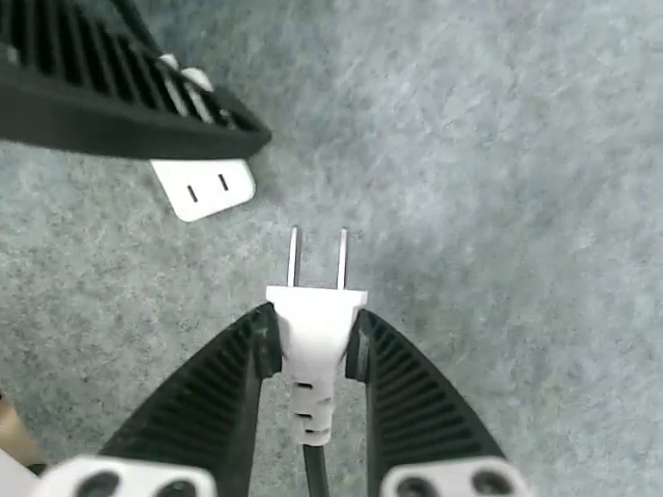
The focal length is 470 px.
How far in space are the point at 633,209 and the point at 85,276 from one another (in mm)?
257

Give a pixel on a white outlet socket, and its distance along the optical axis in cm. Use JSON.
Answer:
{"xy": [204, 188], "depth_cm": 17.1}

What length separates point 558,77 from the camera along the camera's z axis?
0.675 feet

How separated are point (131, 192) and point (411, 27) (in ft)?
0.425

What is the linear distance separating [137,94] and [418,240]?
0.516 feet

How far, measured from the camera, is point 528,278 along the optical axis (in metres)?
0.234

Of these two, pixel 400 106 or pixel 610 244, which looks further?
pixel 610 244

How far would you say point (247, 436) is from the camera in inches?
3.67

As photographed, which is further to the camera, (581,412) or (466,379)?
(581,412)

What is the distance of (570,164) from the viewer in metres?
0.220

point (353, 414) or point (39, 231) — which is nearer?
point (39, 231)

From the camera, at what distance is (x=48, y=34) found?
0.071 m

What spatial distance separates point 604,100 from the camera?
0.214 metres

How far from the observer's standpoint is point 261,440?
234mm

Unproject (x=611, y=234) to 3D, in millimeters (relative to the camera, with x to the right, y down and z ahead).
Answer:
(136, -7, 237)

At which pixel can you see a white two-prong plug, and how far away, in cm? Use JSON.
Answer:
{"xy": [314, 307], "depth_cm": 11.5}

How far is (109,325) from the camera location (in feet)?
0.660

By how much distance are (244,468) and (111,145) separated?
0.205 feet

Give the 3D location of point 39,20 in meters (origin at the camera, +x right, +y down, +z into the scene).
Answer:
(-0.046, -0.035, 0.071)
